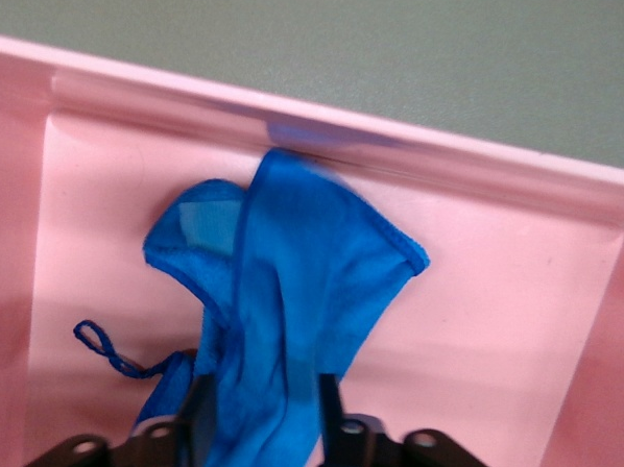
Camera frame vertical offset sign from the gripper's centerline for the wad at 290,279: up
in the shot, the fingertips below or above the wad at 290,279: below
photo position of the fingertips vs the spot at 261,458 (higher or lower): higher
